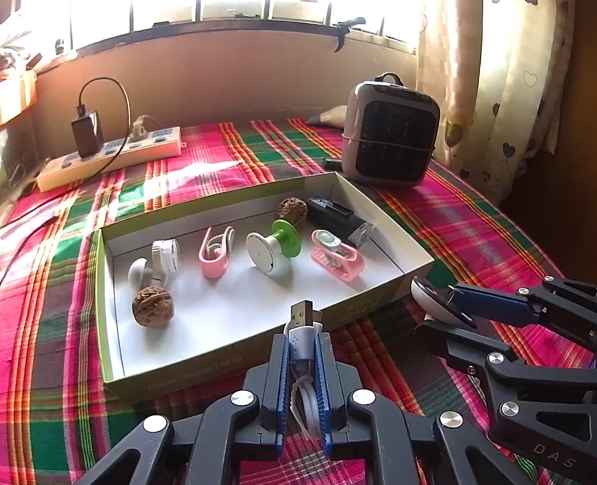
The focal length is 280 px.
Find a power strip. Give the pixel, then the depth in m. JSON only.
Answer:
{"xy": [108, 152], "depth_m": 0.340}

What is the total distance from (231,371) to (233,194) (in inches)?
6.11

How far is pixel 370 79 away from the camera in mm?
593

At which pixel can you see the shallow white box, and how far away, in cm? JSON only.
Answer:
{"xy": [253, 348], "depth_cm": 14.9}

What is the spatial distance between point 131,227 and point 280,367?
0.636 ft

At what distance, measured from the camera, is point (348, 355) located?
0.18m

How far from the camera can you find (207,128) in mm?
477

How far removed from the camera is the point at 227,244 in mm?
227

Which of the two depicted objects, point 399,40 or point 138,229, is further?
point 399,40

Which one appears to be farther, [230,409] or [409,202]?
[409,202]

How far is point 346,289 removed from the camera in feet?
0.72

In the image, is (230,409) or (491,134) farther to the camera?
(491,134)

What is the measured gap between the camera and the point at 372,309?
0.20 meters

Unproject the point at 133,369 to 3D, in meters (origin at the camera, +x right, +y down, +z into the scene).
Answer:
(-0.107, 0.079, 0.147)

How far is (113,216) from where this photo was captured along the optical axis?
266 millimetres

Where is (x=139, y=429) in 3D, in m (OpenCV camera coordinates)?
(-0.044, 0.050, 0.056)

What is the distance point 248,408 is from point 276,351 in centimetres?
3.2

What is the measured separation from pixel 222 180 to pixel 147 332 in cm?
20.8

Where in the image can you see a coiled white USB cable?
(302,325)

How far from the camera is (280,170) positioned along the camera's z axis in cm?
35.5

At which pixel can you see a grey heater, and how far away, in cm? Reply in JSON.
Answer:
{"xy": [387, 131], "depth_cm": 30.3}
